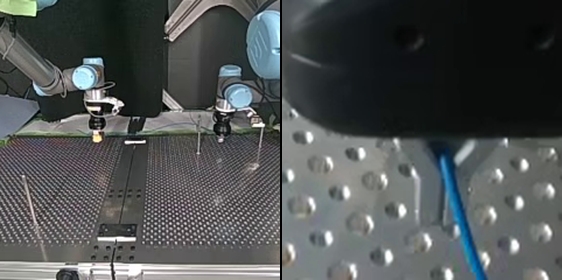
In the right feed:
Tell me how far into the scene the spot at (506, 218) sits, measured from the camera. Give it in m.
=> 0.208 metres
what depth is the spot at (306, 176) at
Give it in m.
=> 0.202 metres
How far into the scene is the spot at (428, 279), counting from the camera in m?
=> 0.184 metres
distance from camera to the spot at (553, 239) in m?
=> 0.206 metres
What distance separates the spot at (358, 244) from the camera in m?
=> 0.187 metres
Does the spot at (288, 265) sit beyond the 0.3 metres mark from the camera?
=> no
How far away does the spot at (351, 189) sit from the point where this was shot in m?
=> 0.202 metres
